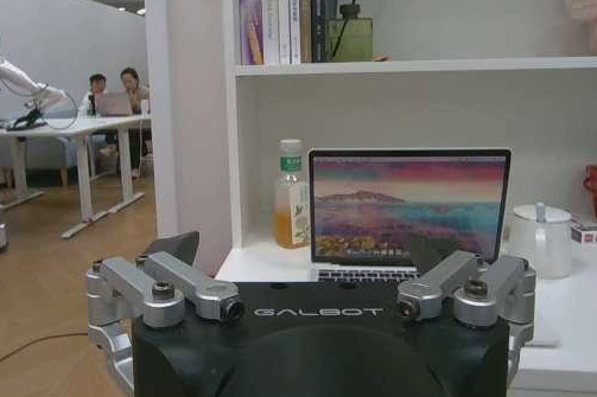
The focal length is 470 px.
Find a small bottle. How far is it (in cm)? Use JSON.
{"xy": [292, 192], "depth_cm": 86.6}
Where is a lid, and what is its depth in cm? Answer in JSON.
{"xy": [527, 211], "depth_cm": 76.4}
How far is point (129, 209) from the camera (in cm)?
385.4
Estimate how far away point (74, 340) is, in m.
1.96
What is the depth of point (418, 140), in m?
1.06
